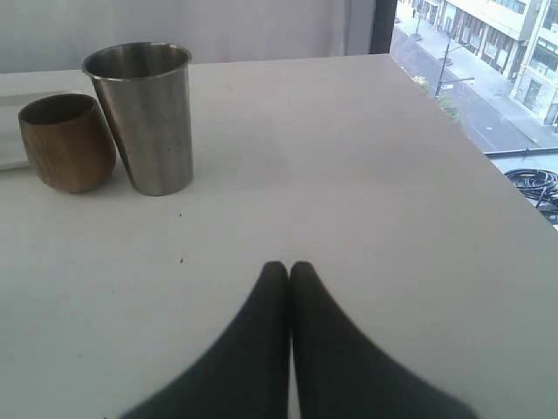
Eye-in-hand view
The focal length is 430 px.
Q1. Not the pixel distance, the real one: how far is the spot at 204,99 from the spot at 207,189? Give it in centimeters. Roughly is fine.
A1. My estimate is 22 cm.

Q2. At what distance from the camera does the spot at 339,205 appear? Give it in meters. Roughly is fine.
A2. 0.41 m or so.

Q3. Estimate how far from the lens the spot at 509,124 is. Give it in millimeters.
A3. Around 1939 mm.

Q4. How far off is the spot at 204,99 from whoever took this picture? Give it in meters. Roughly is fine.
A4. The camera is 0.61 m from the spot at 204,99.

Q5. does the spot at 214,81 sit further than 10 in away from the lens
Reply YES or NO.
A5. YES

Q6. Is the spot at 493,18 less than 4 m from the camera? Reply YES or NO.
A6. YES

